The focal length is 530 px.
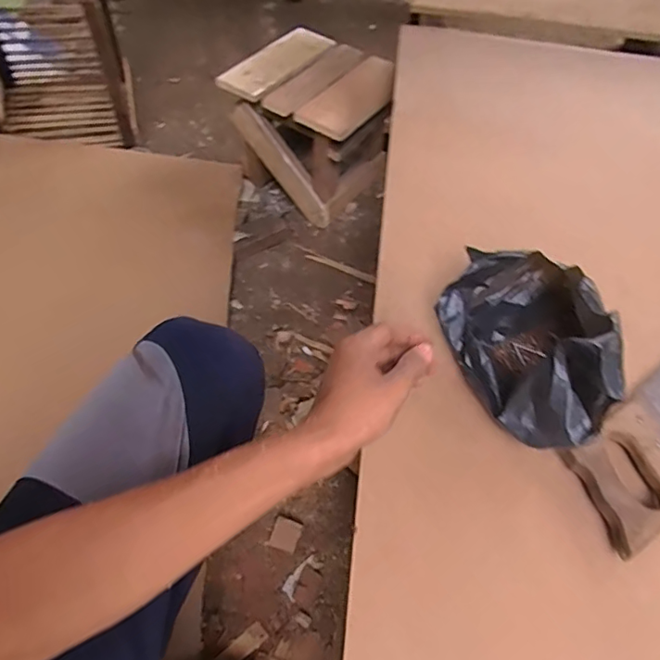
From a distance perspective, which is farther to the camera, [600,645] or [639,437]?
[639,437]

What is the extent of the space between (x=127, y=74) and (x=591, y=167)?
47.79 inches

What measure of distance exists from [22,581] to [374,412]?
240mm

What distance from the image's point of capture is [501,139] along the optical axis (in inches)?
31.28

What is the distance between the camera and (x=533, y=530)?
482 mm

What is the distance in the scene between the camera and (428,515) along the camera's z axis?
19.34 inches

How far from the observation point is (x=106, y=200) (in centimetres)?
109.7

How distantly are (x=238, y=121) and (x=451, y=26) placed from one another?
0.467 m

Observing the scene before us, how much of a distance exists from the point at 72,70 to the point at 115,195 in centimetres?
49.3

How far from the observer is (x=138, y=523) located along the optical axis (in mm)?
334

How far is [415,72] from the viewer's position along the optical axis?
0.928 metres

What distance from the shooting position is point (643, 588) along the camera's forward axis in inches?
17.68

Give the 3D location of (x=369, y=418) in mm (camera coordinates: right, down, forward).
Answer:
(29, 64, 383)

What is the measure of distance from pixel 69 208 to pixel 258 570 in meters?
0.791

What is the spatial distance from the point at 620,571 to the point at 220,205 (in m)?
0.970

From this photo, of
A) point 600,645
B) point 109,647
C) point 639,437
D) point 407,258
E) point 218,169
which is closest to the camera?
point 109,647

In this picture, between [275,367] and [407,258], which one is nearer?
[407,258]

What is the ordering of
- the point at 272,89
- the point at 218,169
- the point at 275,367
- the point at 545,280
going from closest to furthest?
1. the point at 545,280
2. the point at 275,367
3. the point at 272,89
4. the point at 218,169

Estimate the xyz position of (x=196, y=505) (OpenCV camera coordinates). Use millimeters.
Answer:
(-89, 116, 348)

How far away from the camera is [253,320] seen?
1.016 meters

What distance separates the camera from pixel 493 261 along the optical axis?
0.547 metres

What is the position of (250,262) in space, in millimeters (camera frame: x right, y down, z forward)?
(-164, -139, 1089)
